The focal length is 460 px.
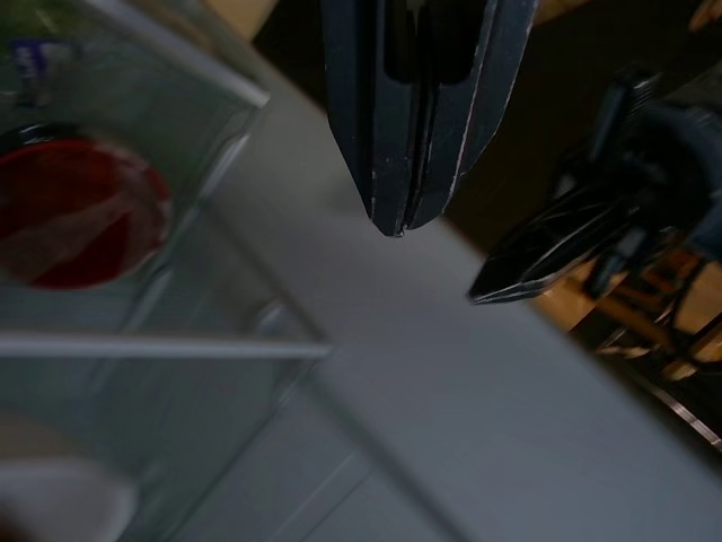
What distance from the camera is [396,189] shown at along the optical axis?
87 millimetres

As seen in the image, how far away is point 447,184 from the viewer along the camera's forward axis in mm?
88

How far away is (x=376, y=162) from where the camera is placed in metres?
0.081

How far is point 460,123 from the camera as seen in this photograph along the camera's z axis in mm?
75

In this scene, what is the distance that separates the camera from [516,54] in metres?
0.070

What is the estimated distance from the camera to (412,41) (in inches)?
2.68

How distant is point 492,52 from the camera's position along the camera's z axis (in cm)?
6.8
